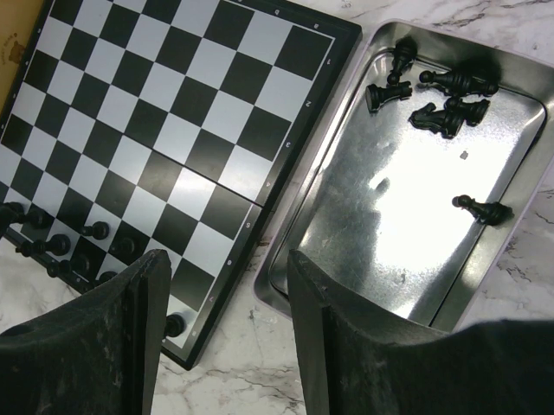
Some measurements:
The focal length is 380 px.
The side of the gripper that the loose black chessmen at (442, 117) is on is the right.
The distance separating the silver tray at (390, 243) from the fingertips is 15.4cm.
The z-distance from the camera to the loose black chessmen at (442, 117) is 23.9cm.
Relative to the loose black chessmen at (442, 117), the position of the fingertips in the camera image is lower.
